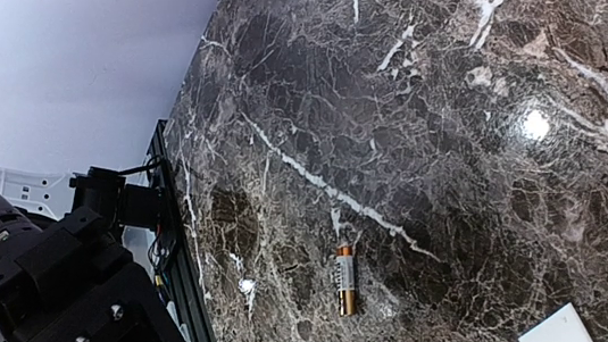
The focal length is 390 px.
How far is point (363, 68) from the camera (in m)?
0.258
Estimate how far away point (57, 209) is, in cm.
45.2
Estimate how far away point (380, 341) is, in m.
0.209
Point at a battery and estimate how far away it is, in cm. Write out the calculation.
Pixel: (346, 258)
Edges: (342, 246), (347, 315)
Span in the image = sqrt((347 - 342)**2 + (315 - 246)**2) = 69 px
True span ~ 4.3 cm
Distance from the camera = focal length * true span / span in the image = 390 * 4.3 / 69 = 24.3 cm
